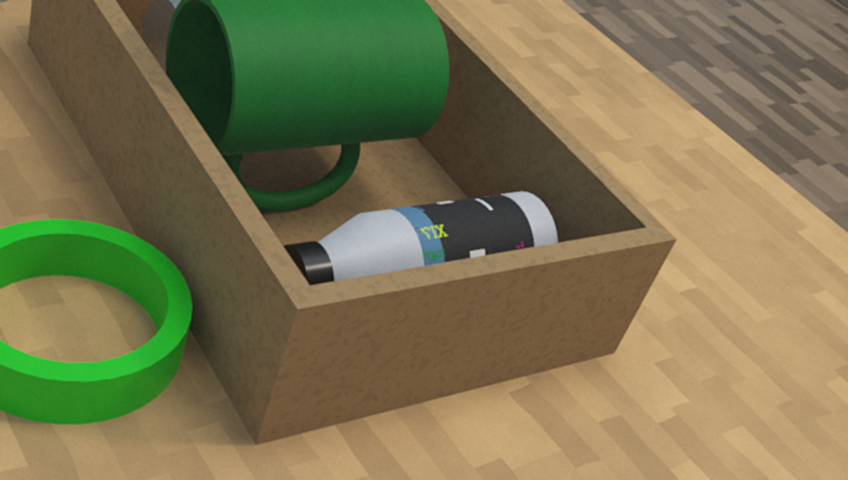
**How much distance separates the camera from the mug seen at (307, 79) in centimetres?**
50.6cm

**How far does the spot at pixel (697, 24) lie from the point of view of this shot in centimetres?**
300.7cm

**What's the additional depth of the spot at pixel (382, 162) compared with the spot at pixel (561, 328) in centimetres?**
11.3cm

